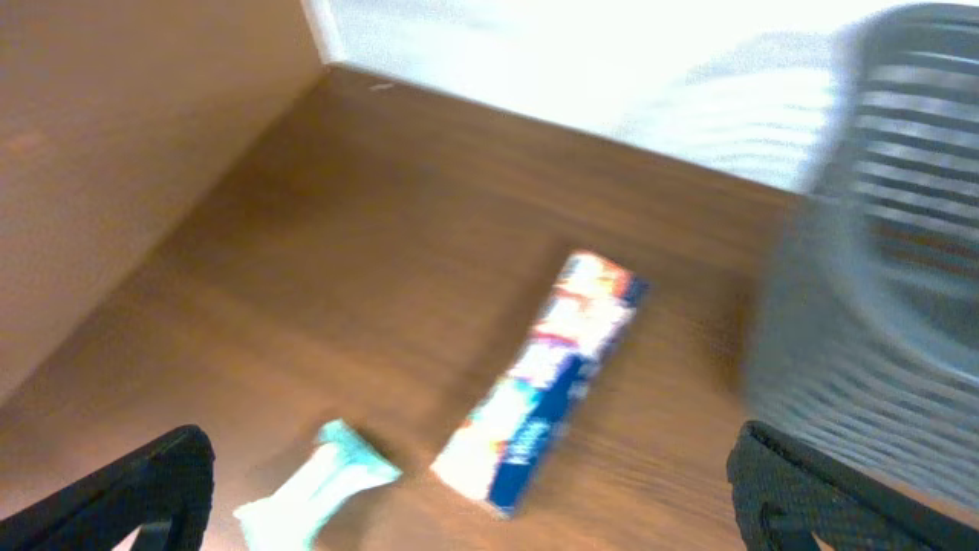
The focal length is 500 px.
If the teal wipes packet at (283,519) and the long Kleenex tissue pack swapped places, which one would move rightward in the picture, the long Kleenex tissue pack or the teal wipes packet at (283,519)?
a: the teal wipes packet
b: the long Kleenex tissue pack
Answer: a
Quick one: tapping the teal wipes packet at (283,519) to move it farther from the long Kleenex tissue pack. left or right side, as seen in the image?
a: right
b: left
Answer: a
